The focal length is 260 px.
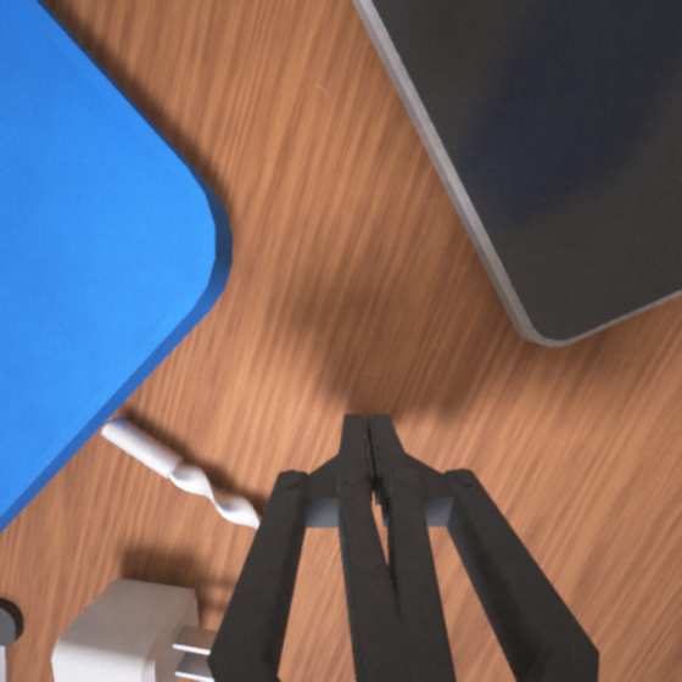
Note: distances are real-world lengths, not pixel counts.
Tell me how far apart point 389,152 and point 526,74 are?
0.039m

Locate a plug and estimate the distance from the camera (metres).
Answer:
[135,637], 0.097 metres

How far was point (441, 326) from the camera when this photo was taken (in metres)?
0.090

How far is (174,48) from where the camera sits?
0.091 m

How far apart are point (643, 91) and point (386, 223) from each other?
2.82 inches

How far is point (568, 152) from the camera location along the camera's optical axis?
72mm

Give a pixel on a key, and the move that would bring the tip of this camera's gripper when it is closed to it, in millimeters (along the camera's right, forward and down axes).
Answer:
[9, 635], offset (-178, 39, 119)

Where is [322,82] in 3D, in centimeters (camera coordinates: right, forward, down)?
(-0.6, 8.6, -8.5)

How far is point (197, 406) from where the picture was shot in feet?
0.350

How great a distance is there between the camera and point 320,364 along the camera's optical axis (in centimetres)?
9.8

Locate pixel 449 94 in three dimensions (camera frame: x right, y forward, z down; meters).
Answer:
(0.031, 0.074, -0.070)

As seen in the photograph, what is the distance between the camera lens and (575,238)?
2.94 inches

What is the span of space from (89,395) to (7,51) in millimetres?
131

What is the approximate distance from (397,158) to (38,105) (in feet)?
0.440

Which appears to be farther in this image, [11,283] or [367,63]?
[11,283]

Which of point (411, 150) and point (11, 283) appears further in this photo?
point (11, 283)

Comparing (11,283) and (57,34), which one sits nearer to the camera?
(57,34)

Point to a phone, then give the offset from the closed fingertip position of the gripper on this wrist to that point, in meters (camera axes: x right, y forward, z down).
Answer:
(551, 145), offset (0.050, -0.021, -0.085)

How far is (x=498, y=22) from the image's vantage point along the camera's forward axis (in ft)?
0.233

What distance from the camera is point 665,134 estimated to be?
0.069 metres
